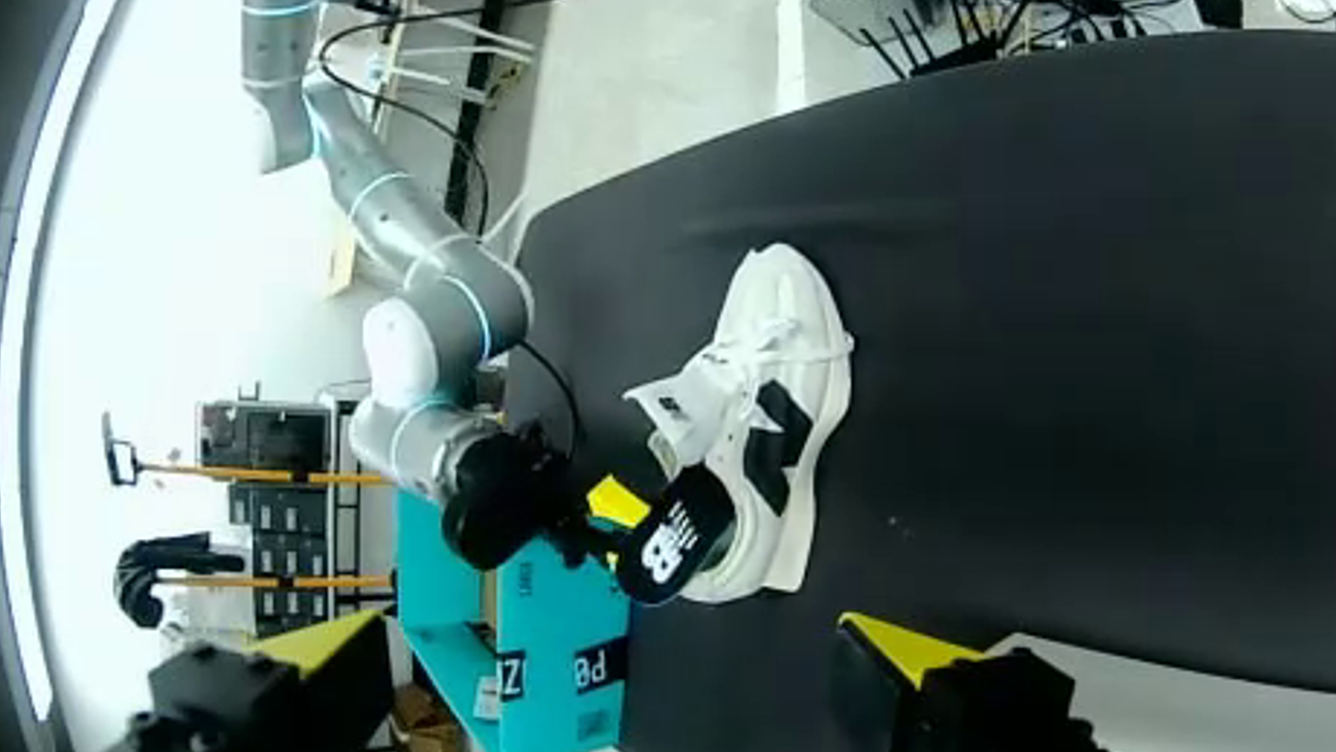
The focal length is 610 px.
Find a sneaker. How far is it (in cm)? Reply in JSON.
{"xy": [753, 407], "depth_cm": 42.9}
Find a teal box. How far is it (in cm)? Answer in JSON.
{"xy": [553, 657], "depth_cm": 59.9}
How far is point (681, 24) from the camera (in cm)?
184.4
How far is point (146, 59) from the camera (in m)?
2.25
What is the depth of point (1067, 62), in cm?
28.2
